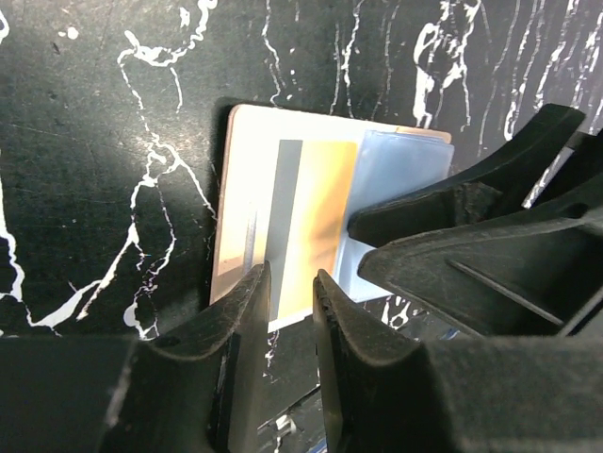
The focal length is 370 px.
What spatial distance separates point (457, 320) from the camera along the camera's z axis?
0.15 metres

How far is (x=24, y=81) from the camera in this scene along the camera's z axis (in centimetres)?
9.1

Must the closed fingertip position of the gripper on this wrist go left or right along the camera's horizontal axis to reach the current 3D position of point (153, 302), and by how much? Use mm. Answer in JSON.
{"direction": "left", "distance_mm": 52}

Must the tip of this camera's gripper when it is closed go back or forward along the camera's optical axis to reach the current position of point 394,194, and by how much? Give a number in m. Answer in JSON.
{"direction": "forward", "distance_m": 0.053}

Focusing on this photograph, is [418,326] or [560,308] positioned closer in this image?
[560,308]

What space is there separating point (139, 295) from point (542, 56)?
336 mm

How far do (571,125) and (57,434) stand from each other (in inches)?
8.47

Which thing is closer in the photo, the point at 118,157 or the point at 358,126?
the point at 118,157

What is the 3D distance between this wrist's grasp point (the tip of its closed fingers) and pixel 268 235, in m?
0.02

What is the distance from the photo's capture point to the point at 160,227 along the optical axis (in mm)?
130

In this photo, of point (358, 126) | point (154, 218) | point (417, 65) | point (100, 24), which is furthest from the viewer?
point (417, 65)

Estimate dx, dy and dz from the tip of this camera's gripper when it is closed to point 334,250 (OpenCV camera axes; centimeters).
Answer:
(2.2, -0.8, 4.1)

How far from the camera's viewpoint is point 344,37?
5.99 inches

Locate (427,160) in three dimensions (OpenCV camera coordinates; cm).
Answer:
(7.6, -3.9, 21.1)

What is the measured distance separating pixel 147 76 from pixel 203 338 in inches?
3.09

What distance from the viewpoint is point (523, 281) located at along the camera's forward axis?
0.492 feet

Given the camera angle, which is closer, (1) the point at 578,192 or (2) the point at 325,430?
(2) the point at 325,430

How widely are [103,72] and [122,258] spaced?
5.8 cm

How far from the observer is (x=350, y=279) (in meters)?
0.21

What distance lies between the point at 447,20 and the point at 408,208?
4.02 inches

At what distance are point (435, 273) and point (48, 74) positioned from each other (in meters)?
0.15

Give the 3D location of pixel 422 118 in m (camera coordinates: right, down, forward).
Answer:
(0.073, -0.063, 0.211)

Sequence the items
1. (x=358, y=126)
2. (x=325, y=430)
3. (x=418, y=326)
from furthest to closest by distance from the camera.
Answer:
(x=418, y=326), (x=358, y=126), (x=325, y=430)

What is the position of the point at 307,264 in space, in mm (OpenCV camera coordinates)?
(6, 17, 180)

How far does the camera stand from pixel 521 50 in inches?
10.28

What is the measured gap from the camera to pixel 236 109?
0.13m

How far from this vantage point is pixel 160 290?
139mm
